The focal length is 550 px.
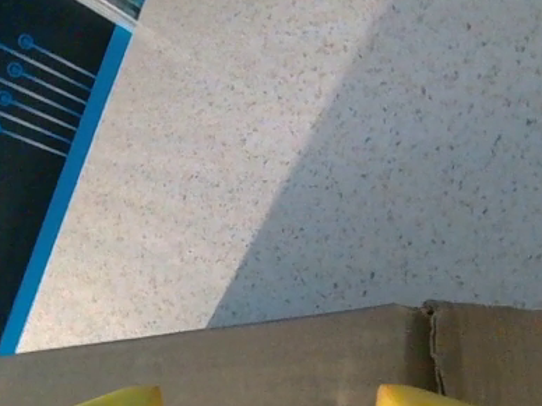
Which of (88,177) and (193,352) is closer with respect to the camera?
(193,352)

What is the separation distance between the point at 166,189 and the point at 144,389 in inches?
16.83

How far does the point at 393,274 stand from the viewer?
318mm

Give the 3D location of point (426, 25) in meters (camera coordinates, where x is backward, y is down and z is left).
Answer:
(-0.358, -0.115, -0.101)

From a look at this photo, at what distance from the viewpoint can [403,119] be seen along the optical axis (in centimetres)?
34.8

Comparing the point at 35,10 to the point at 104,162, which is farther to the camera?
the point at 35,10

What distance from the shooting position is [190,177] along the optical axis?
1.589ft

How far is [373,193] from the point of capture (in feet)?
1.134

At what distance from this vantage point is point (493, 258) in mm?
281

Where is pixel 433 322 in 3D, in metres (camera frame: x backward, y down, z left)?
(-0.130, 0.029, -0.039)

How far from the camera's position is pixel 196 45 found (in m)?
0.549

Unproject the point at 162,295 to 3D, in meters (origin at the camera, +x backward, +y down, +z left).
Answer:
(-0.460, 0.078, 0.092)

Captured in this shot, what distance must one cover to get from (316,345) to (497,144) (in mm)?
205

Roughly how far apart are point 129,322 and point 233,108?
0.211 metres

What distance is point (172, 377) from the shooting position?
0.177 metres

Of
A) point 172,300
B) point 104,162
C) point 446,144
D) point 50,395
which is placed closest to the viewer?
point 50,395

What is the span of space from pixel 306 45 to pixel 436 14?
0.365ft

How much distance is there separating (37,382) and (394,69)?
282 mm

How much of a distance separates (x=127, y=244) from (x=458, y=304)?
0.424 meters

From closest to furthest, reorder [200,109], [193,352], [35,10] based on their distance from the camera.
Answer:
[193,352] < [200,109] < [35,10]

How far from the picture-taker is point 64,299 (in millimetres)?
574

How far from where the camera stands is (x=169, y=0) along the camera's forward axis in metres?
0.621
